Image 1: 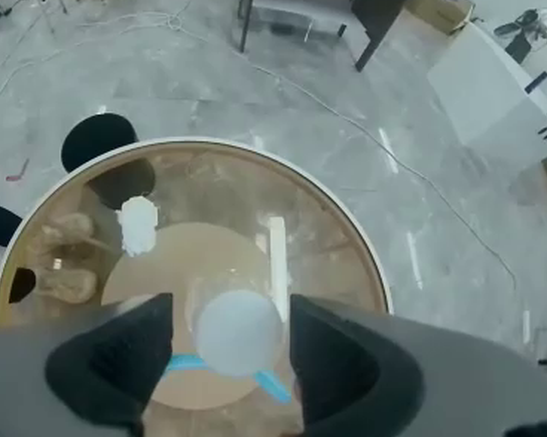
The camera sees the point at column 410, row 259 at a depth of 912 millimeters.
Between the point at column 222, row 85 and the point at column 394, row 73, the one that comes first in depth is the point at column 222, row 85.
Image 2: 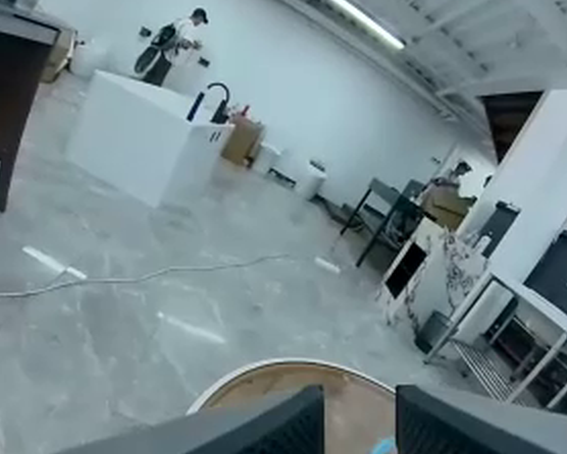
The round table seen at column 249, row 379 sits 481 millimeters from the camera.
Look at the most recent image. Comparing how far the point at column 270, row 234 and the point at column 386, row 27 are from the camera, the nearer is the point at column 270, row 234.
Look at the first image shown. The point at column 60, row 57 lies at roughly 686 millimeters from the camera.
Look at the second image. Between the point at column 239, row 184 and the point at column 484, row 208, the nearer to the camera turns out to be the point at column 484, row 208.
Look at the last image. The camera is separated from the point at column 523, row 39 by 2153 millimeters.
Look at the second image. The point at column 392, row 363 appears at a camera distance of 1555 millimeters.
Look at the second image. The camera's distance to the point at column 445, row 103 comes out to 4237 millimeters.
